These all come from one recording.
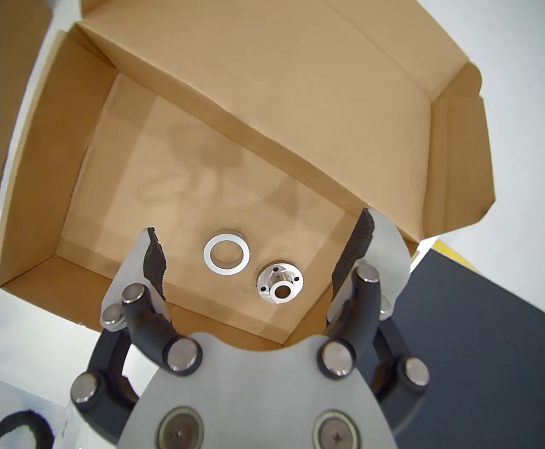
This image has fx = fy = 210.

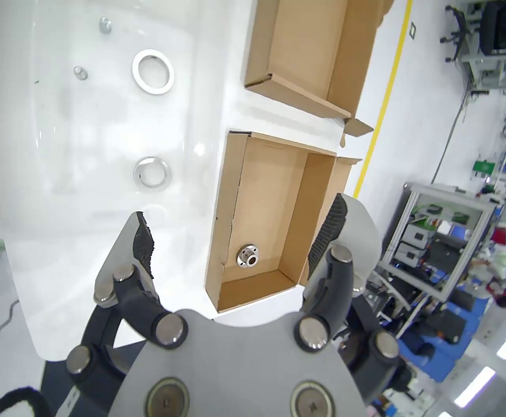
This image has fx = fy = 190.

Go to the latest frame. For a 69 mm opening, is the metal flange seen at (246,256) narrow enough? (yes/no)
Yes
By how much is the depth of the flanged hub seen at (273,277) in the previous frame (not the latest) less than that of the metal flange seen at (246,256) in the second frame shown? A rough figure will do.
169 mm
